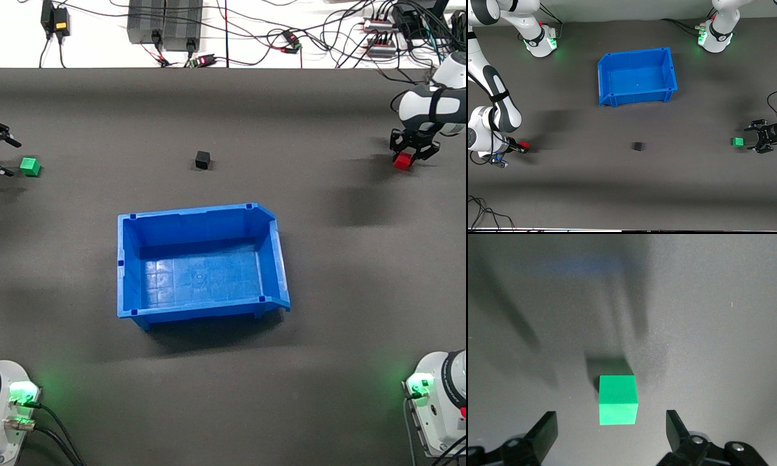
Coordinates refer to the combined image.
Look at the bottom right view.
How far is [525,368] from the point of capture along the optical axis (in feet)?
0.567

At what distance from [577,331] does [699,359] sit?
0.115 meters

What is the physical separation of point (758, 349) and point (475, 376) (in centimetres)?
26.7

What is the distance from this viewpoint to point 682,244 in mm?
114

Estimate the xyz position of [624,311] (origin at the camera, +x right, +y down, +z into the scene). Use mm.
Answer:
(0, -30, 141)

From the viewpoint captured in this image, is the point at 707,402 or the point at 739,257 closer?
the point at 739,257

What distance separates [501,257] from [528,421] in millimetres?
191

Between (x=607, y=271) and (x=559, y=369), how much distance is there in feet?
0.331

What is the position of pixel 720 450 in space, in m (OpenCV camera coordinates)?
(0.053, 0.054, 0.102)

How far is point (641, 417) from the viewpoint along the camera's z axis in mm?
238

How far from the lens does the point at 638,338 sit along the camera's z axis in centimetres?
15.9

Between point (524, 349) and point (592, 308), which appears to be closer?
point (592, 308)

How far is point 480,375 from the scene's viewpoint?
0.573 ft

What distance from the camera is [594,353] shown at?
0.166 meters

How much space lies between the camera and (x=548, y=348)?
0.159 m

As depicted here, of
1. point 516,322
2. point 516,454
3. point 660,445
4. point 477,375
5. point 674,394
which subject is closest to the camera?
point 516,454

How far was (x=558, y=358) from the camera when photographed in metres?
0.168
